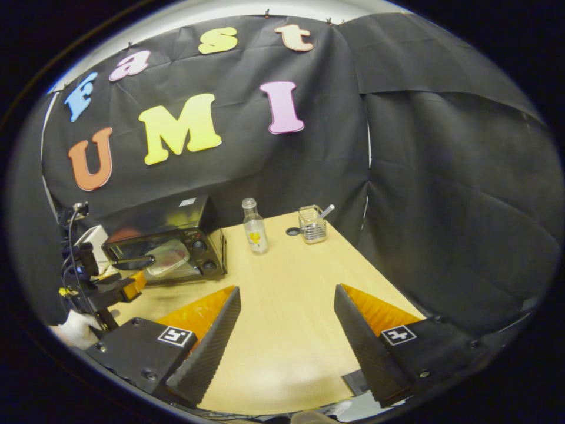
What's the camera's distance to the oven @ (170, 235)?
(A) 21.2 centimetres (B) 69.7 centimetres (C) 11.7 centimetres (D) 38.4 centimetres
D
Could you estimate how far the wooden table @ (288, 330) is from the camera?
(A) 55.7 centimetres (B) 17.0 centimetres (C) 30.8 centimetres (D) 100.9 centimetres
C
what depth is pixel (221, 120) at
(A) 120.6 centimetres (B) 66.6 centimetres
B
